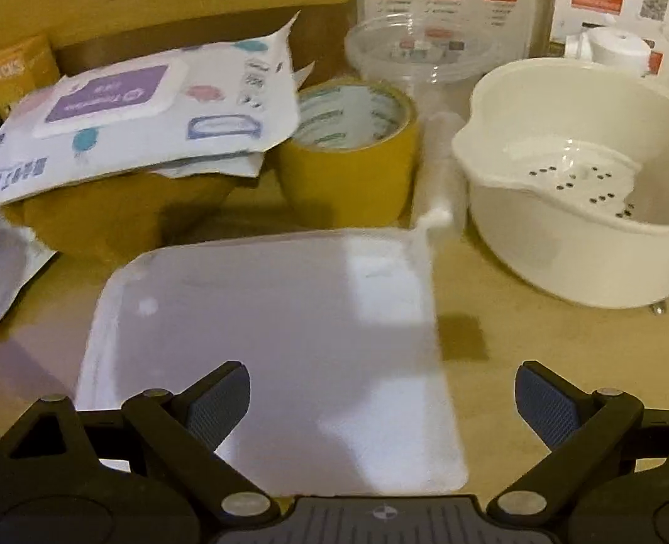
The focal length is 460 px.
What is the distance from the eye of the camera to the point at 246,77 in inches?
11.02

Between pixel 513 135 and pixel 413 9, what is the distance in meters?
0.16

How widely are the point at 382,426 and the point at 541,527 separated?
0.14 meters

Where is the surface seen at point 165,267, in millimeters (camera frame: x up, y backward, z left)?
(2, -248, 93)

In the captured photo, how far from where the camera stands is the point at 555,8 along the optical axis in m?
0.34

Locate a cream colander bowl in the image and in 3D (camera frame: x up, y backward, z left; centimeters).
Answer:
(598, 180), at (6.5, -29.5, -18.7)

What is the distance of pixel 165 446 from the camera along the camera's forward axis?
7.2 centimetres

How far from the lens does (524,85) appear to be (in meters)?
0.27

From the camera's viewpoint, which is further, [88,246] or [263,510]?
[88,246]

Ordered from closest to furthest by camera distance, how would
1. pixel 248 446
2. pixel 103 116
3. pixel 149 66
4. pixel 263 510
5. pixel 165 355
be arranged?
pixel 263 510
pixel 248 446
pixel 165 355
pixel 103 116
pixel 149 66

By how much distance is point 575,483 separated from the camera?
0.06 m

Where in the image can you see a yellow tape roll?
(353, 142)

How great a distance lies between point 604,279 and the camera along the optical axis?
20.7cm

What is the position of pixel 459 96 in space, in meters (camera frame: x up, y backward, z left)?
(0.127, -0.316, -0.089)

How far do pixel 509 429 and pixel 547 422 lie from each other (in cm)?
10.7

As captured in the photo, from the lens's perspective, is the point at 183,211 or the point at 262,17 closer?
the point at 183,211

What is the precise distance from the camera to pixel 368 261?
0.24 meters

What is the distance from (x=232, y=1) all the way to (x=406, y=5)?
15.1 cm

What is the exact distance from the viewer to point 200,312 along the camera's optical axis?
9.09 inches
